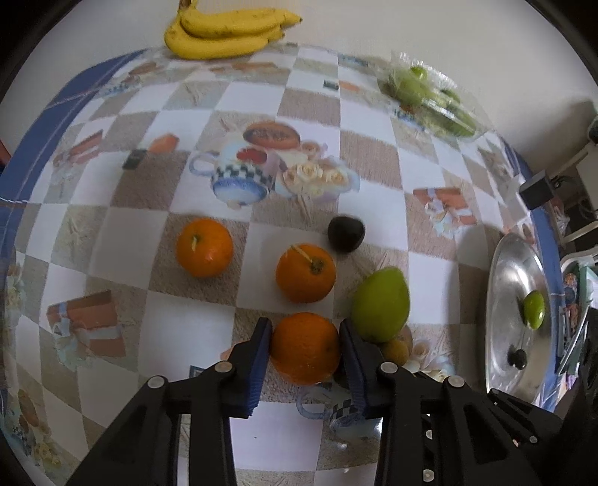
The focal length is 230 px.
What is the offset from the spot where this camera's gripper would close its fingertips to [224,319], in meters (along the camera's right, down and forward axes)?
(-0.051, 0.002, 0.010)

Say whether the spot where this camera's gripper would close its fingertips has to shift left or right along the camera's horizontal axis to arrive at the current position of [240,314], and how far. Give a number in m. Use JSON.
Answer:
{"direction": "left", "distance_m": 0.040}

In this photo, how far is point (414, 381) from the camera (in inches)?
2.63

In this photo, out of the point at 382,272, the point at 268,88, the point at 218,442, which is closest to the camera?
the point at 218,442

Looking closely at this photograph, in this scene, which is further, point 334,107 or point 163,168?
point 334,107

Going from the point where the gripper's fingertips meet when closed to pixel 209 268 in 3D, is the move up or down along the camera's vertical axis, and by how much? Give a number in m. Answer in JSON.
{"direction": "up", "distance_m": 0.031}

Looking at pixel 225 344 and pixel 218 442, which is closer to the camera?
pixel 218 442

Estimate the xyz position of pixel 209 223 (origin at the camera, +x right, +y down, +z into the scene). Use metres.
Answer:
(-0.056, -0.024, 0.129)

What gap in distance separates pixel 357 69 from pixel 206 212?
337 mm

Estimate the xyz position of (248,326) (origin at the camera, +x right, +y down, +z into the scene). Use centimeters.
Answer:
(-3.5, 4.1, 14.2)

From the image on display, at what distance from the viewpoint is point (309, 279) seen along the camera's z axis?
0.13 metres

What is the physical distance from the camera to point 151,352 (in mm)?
122

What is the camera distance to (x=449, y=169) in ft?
0.75

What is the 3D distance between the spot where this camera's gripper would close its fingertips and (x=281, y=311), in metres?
0.02

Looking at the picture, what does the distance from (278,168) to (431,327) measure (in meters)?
0.18

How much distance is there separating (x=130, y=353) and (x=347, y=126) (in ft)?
0.92

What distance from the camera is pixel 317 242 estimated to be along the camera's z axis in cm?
16.7

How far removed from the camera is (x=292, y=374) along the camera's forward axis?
10.4 cm

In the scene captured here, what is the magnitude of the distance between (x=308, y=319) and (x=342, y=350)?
23 millimetres

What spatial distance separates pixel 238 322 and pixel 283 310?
1.19 inches

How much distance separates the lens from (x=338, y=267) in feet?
0.54

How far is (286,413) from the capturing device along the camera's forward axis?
0.13m

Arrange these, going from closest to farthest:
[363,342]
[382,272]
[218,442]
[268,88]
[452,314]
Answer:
[218,442]
[363,342]
[382,272]
[452,314]
[268,88]

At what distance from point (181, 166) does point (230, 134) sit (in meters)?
0.05

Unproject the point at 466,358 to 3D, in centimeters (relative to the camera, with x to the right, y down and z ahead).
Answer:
(15.8, 9.2, 16.7)

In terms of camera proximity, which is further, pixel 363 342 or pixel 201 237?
pixel 201 237

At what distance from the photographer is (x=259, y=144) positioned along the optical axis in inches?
7.13
